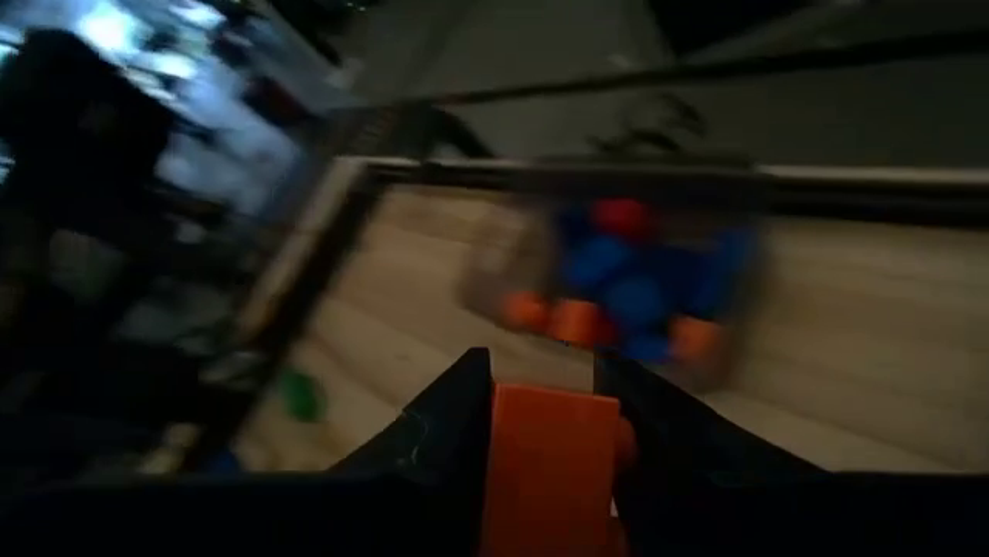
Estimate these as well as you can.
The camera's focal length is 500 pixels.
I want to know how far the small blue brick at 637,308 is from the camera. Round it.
13 inches.
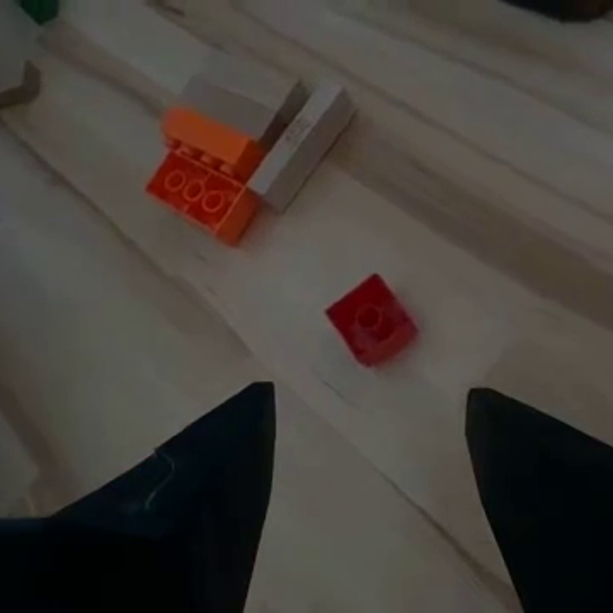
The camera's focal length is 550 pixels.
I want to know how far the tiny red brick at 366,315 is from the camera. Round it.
10 inches.
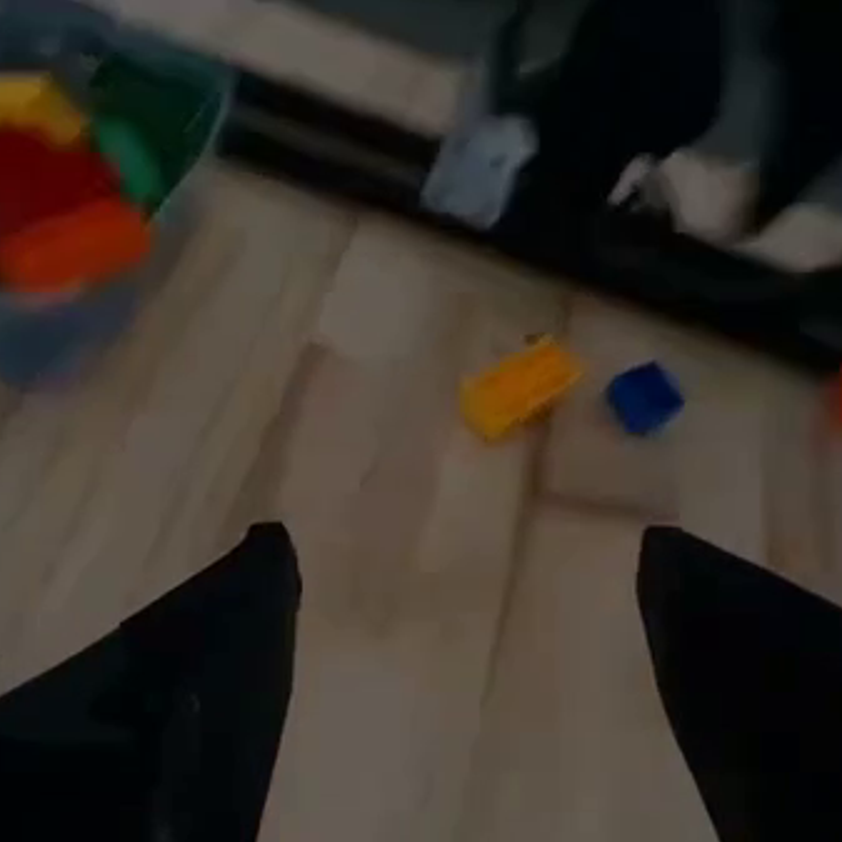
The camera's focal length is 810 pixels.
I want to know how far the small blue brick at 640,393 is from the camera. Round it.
18 inches.
